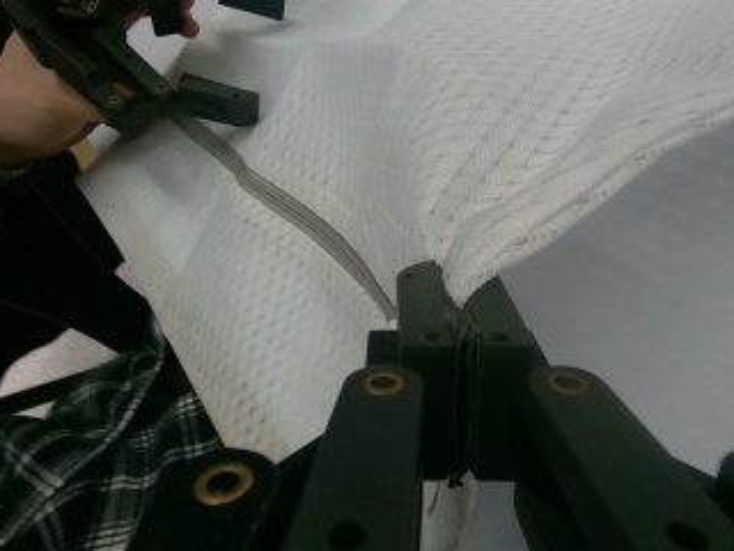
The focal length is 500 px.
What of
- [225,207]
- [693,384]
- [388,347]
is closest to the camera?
[388,347]

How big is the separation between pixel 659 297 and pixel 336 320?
105mm

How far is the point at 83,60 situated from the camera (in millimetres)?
257

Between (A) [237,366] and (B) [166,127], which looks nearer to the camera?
(A) [237,366]

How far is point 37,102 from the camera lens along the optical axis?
0.290 m

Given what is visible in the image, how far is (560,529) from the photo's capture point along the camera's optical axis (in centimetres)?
5.9

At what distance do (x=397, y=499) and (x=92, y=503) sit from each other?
0.828 ft

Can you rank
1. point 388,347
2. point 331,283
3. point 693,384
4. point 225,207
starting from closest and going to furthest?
point 388,347, point 693,384, point 331,283, point 225,207

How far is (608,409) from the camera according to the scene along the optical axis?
0.062 m

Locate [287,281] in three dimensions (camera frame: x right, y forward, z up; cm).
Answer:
(-3.0, 19.7, -0.2)

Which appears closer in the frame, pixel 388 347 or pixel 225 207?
pixel 388 347

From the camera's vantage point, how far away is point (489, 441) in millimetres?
78

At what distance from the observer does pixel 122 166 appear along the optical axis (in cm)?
33.3

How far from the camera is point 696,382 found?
0.421 feet

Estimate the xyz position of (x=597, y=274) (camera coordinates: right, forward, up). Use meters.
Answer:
(0.073, 0.153, 0.000)

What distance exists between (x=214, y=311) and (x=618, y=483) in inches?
7.33

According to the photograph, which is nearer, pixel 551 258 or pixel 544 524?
pixel 544 524

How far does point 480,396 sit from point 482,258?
38 mm

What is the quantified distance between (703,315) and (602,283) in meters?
0.029

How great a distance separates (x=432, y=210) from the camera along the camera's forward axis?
15.0 cm

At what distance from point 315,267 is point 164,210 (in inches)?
5.32

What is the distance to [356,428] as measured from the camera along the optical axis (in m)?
0.062

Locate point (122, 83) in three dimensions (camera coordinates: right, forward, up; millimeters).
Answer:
(-127, 268, 100)
